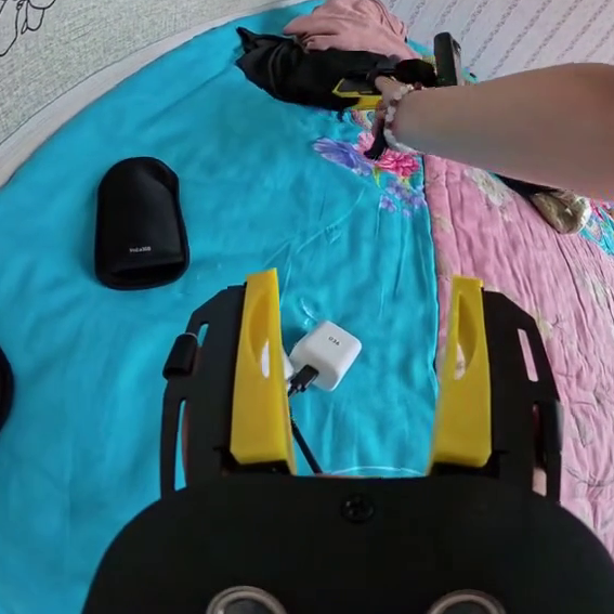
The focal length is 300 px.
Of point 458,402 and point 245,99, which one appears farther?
point 245,99

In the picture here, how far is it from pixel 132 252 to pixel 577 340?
0.667 m

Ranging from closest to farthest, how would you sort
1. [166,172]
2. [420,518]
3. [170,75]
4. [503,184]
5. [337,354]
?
[420,518], [337,354], [166,172], [170,75], [503,184]

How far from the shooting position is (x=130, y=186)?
0.901 feet

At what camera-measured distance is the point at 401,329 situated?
0.326m

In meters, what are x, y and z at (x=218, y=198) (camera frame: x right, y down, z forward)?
(-0.104, -0.119, 0.330)

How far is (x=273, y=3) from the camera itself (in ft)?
1.938

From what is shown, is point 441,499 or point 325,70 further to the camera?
point 325,70

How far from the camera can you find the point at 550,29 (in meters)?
0.815

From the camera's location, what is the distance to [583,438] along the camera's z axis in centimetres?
30.4

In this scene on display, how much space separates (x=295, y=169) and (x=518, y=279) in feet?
1.304

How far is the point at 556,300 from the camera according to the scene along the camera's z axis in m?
0.435

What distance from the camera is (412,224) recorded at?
1.370 ft

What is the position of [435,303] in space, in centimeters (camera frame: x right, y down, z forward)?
(15.7, -0.2, 35.3)

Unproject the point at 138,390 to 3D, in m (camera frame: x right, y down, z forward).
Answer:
(-0.133, 0.066, 0.220)

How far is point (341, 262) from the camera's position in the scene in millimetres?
343

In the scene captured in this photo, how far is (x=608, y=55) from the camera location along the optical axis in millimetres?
743

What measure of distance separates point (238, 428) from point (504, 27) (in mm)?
2006

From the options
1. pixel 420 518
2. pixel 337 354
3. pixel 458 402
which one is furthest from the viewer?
pixel 337 354

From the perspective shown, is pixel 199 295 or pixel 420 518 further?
pixel 199 295

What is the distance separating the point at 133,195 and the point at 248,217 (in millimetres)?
126

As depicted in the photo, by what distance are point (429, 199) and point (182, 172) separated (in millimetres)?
374
